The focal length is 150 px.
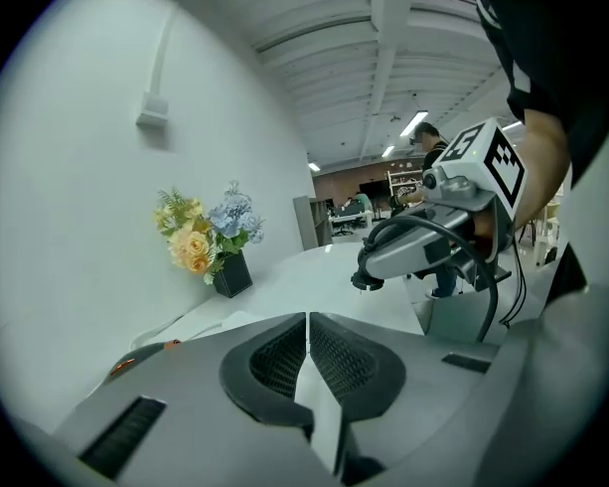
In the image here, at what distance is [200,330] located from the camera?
0.28 meters

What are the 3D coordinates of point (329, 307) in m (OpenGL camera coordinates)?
(0.051, -0.134, -0.295)

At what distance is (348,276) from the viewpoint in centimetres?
40.1

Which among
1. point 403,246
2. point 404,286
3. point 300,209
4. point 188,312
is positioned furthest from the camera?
point 300,209

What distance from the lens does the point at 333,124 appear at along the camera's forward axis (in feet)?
9.75

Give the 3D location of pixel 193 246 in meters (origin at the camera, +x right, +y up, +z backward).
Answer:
(-0.186, -0.006, -0.217)

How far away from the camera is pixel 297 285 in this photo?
0.41 m

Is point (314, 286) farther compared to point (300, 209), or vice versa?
point (300, 209)

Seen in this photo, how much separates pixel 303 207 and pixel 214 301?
41.11 inches

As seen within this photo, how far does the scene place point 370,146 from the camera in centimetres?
413.6

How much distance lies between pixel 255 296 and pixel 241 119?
91.5 cm

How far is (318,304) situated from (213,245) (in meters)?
0.24

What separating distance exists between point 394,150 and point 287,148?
4.99 metres

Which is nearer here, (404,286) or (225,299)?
(404,286)

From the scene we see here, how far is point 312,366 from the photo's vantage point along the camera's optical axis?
0.508 feet

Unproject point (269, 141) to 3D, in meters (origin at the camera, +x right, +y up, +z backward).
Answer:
(-0.261, 0.761, -0.973)

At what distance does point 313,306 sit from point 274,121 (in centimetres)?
147.9

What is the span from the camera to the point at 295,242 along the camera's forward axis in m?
1.22

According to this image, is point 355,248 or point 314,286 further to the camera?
point 355,248

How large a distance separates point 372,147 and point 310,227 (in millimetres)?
4667

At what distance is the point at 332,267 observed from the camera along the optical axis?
478 millimetres

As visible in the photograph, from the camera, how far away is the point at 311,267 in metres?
0.52

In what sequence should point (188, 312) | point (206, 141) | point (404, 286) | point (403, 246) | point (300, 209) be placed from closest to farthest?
1. point (403, 246)
2. point (404, 286)
3. point (188, 312)
4. point (206, 141)
5. point (300, 209)
